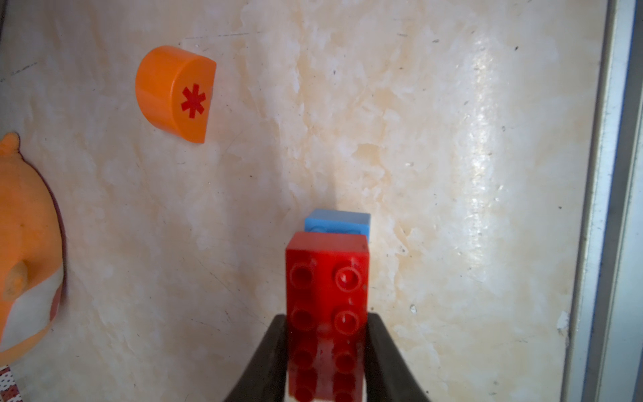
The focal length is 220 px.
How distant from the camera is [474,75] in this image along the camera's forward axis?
145 mm

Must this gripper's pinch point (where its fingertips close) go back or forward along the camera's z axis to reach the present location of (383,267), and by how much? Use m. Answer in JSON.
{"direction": "forward", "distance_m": 0.088}

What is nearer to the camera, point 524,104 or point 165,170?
point 524,104

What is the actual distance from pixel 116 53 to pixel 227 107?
118 mm

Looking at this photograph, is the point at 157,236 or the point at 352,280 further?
the point at 157,236

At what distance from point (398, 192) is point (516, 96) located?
3.56 inches

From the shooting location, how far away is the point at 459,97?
0.149m

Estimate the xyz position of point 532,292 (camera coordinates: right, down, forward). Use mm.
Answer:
(149, 63, 162)

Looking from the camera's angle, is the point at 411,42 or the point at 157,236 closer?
the point at 411,42

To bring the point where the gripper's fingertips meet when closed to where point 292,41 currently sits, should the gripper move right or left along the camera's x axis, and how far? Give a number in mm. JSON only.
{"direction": "left", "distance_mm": 24}

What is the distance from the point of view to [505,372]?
178mm

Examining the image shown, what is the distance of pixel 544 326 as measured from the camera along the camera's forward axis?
6.49 inches

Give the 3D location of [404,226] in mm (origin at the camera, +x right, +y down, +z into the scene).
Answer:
(61, 20, 173)

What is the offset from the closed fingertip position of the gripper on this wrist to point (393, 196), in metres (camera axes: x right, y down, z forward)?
(0.051, -0.052, 0.076)

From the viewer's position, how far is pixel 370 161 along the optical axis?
0.170 metres

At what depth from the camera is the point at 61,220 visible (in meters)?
0.260

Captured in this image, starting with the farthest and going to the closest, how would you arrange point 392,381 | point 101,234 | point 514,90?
point 101,234, point 514,90, point 392,381

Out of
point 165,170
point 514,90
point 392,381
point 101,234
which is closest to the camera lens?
point 392,381

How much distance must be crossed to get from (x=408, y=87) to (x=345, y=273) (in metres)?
0.133

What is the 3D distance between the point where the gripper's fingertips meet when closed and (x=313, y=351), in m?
0.015

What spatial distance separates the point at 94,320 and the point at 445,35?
0.456 meters

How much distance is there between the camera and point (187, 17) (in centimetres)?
18.1

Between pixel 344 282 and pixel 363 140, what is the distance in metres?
0.116

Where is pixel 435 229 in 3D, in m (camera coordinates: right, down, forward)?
(0.082, 0.022, 0.169)

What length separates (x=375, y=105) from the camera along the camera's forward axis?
0.162 meters

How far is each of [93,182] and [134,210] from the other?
0.180 ft

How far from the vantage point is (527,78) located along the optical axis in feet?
0.458
